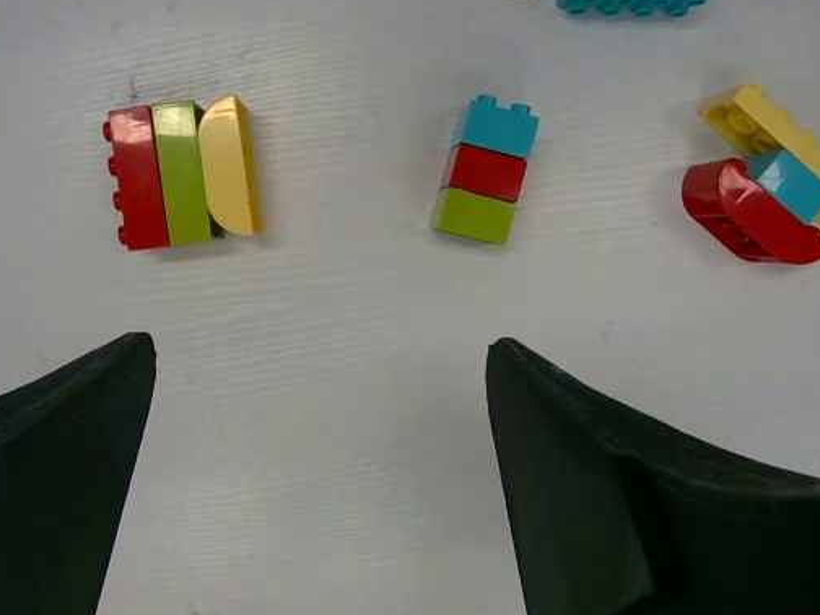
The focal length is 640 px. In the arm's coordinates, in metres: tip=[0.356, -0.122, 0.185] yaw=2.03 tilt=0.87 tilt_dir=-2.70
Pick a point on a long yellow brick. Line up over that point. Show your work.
Long yellow brick: pixel (744, 121)
Spot straight below the gripper: (322, 305)
Offset right in the image ≈ 0.193 m
Offset up in the image ≈ 0.088 m
Image right, in the arm's axes = (cos(yaw), sin(yaw)) = (cos(2.03), sin(2.03)) = (-0.443, 0.896)
Image up, in the arm's axes = (-sin(yaw), cos(yaw)) = (-0.896, -0.443)
Move = offset right · image right + offset up · image up = 0.193 · (-0.443, 0.896) + 0.088 · (-0.896, -0.443) = (-0.164, 0.134) m
Goal = tip + move = (0.356, -0.122) + (-0.164, 0.134) = (0.192, 0.012) m
Distance to move = √((-0.164)² + 0.134²) = 0.212 m
Already lined up (within 0.02 m)? 0.212 ≥ 0.02, so no
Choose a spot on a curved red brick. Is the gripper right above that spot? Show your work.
Curved red brick: pixel (736, 210)
Spot straight below the gripper: (322, 305)
Offset right in the image ≈ 0.184 m
Offset up in the image ≈ 0.046 m
Image right, in the arm's axes = (cos(yaw), sin(yaw)) = (cos(2.03), sin(2.03)) = (-0.443, 0.896)
Image up, in the arm's axes = (-sin(yaw), cos(yaw)) = (-0.896, -0.443)
Move = offset right · image right + offset up · image up = 0.184 · (-0.443, 0.896) + 0.046 · (-0.896, -0.443) = (-0.123, 0.144) m
Goal = tip + move = (0.356, -0.122) + (-0.123, 0.144) = (0.233, 0.022) m
Distance to move = √((-0.123)² + 0.144²) = 0.189 m
Lined up (within 0.02 m)? 0.189 ≥ 0.02, so no
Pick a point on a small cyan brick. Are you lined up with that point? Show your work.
Small cyan brick: pixel (796, 181)
Spot straight below the gripper: (322, 305)
Offset right in the image ≈ 0.211 m
Offset up in the image ≈ 0.059 m
Image right, in the arm's axes = (cos(yaw), sin(yaw)) = (cos(2.03), sin(2.03)) = (-0.443, 0.896)
Image up, in the arm's axes = (-sin(yaw), cos(yaw)) = (-0.896, -0.443)
Move = offset right · image right + offset up · image up = 0.211 · (-0.443, 0.896) + 0.059 · (-0.896, -0.443) = (-0.146, 0.163) m
Goal = tip + move = (0.356, -0.122) + (-0.146, 0.163) = (0.210, 0.041) m
Distance to move = √((-0.146)² + 0.163²) = 0.219 m
Lined up (within 0.02 m)? 0.219 ≥ 0.02, so no
